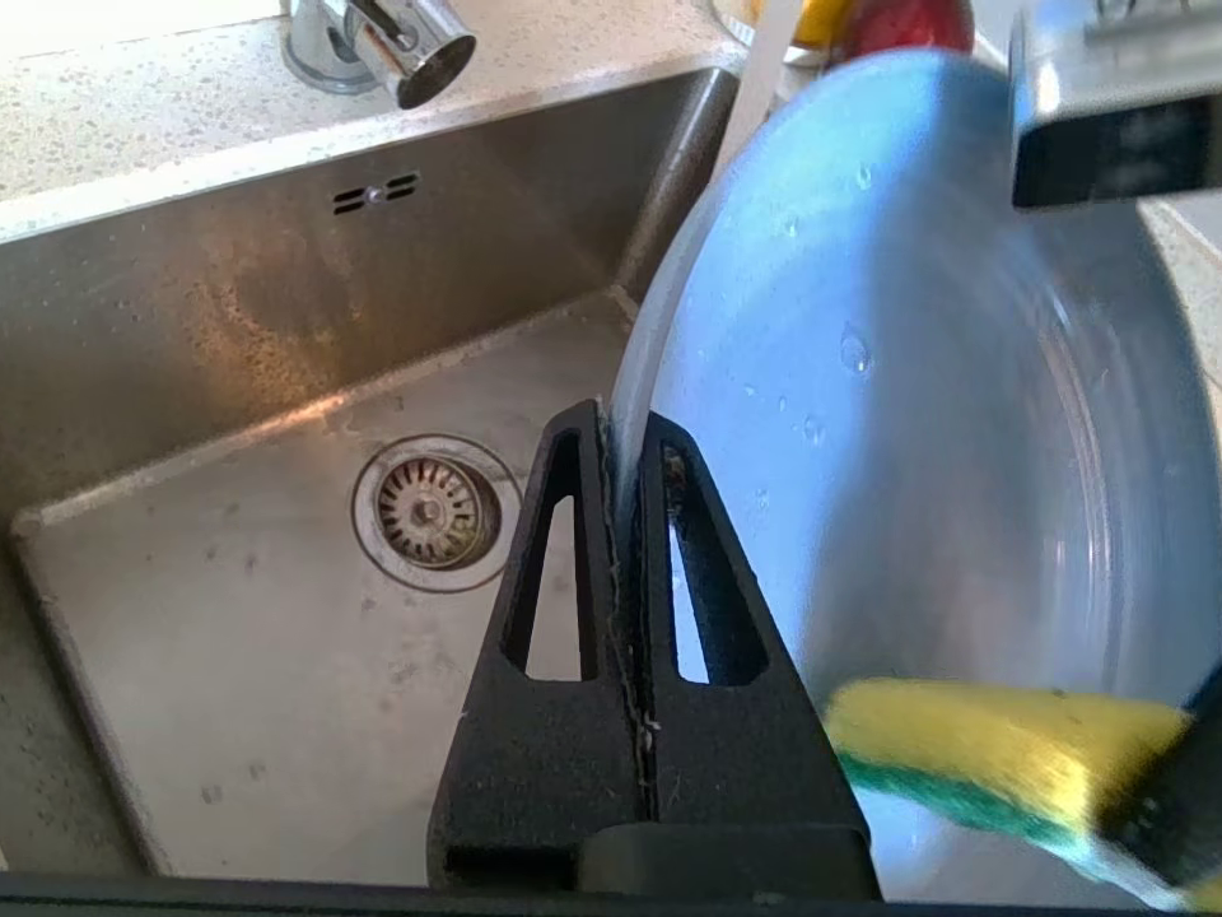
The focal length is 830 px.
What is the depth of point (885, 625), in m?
0.24
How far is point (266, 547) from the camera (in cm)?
50.5
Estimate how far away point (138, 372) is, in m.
0.42
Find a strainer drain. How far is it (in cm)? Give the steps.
Location: (437, 492)
Edges: (413, 586), (453, 437)
Size in pixels = √((453 − 413)² + (586 − 437)²) = 154 px
Actual size ≈ 10.7 cm
Depth = focal length × actual size ÷ size in pixels = 830 × 10.7 ÷ 154 = 57.7 cm
